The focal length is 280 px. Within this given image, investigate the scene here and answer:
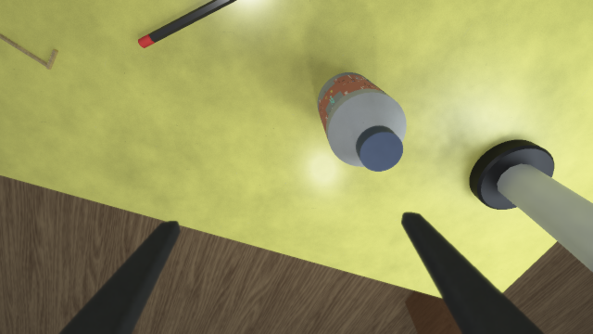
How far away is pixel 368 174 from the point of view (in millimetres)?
355

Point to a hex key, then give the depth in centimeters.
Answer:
(31, 55), 27.7 centimeters

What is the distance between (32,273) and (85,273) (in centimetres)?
28.9

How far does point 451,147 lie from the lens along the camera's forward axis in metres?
0.341

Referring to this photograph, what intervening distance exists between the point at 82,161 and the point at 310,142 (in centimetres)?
27.1

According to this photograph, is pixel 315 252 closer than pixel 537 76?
No

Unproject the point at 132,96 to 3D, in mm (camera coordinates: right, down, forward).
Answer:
(-175, -74, 302)

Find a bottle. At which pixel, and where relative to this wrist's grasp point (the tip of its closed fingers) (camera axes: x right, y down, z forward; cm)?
(361, 122), offset (4.9, -5.3, 10.6)

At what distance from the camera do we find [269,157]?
1.114 feet

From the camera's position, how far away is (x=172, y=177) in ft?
1.144

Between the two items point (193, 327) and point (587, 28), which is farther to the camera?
point (193, 327)

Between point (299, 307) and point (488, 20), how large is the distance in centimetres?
185.4

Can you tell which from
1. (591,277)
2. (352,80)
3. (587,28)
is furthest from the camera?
(591,277)

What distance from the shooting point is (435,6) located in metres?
0.271

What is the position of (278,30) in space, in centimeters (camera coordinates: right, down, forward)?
(-1.8, -13.3, 27.7)

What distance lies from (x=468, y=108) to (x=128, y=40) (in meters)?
0.363

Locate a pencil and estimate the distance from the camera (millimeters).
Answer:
[182, 21], 264 millimeters

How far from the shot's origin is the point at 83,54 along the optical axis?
28.1 cm

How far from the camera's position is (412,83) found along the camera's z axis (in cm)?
30.4

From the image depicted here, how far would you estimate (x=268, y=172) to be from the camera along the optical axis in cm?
34.9
